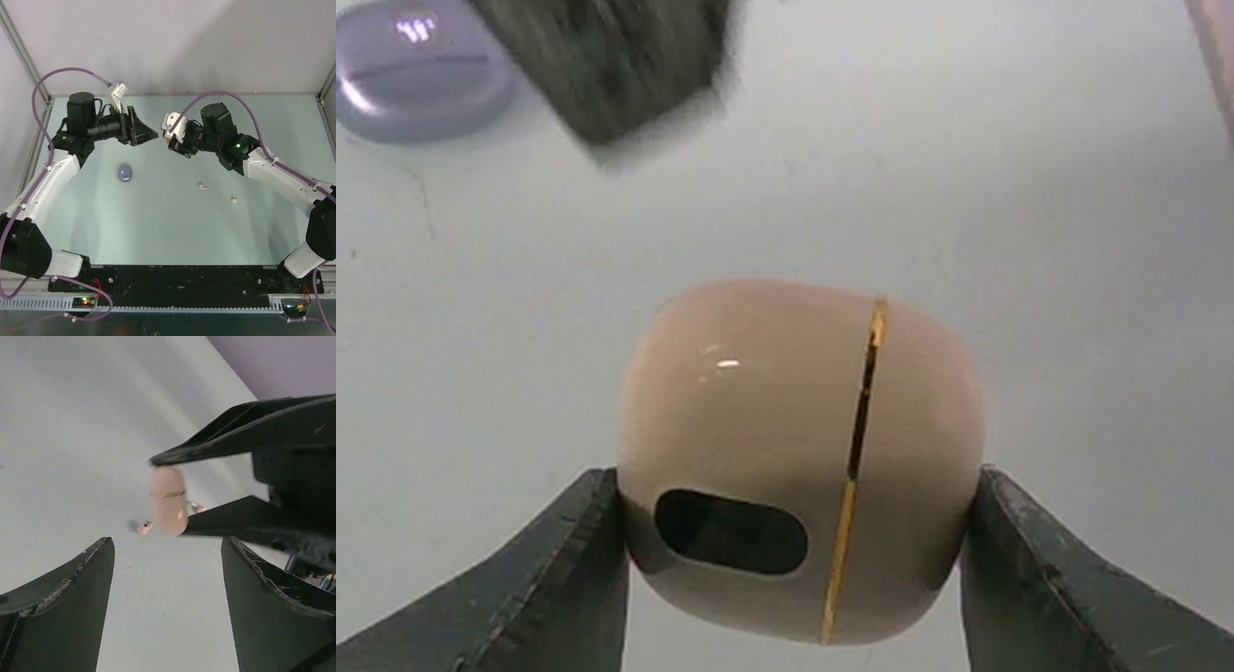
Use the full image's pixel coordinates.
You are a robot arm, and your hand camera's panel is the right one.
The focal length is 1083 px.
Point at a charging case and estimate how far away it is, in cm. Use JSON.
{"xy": [803, 452], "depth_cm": 12.3}
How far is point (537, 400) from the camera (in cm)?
36.4
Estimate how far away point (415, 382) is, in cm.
34.9
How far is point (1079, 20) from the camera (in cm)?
51.6
